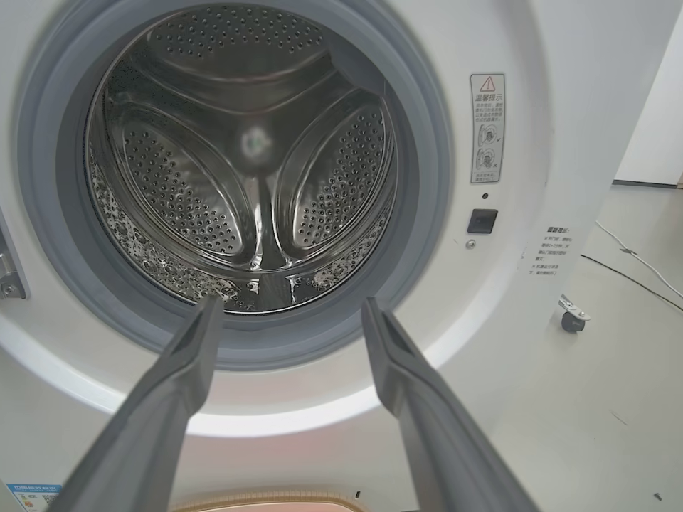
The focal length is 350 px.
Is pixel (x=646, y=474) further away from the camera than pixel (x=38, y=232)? yes
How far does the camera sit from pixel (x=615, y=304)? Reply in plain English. The depth of pixel (x=615, y=304) is 126.6cm.
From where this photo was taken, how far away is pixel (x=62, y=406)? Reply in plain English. The distance between the lens and pixel (x=62, y=406) is 29.1cm.
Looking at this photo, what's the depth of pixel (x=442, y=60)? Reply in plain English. From where the picture was taken, pixel (x=442, y=60) is about 25.3cm away.
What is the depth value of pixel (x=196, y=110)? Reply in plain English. The depth of pixel (x=196, y=110) is 54.9cm.
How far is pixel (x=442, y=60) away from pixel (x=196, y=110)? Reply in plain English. distance from pixel (x=442, y=60) to pixel (x=196, y=110) is roughly 43.7cm
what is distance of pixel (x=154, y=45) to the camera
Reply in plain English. Pixel (x=154, y=45) lies at roughly 49.9cm from the camera.
